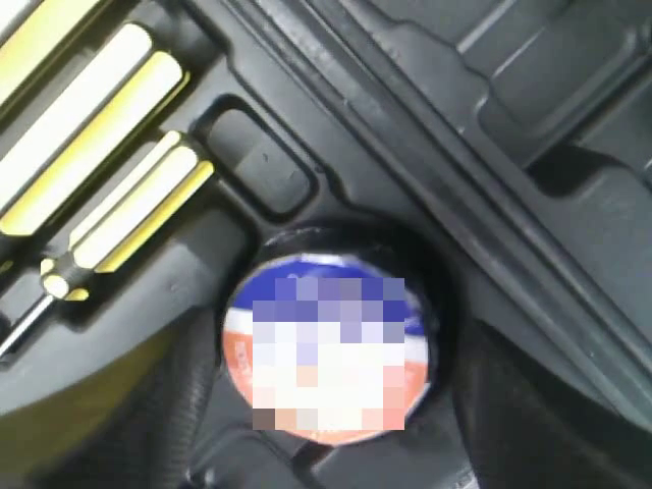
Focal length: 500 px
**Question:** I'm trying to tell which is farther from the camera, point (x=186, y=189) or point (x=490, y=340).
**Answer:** Point (x=186, y=189)

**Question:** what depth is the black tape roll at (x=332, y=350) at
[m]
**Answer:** 0.112m

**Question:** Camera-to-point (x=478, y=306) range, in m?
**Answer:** 0.123m

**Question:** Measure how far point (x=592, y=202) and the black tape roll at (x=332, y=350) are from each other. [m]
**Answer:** 0.070m

